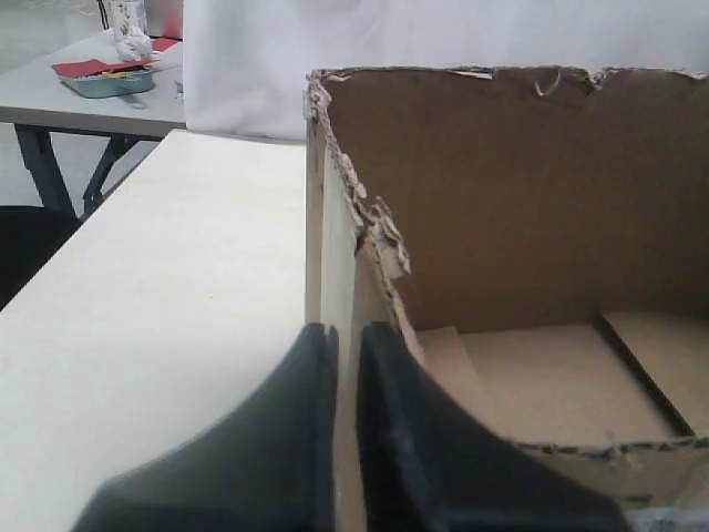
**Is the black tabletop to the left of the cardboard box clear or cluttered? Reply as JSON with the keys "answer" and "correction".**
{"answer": "clear", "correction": "The tabletop to the left of the box is white, not black."}

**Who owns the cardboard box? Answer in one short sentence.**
I can't tell from the photo who owns the cardboard box.

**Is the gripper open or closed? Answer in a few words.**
Nearly closed, with a narrow gap

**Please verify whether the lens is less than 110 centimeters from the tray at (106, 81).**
yep

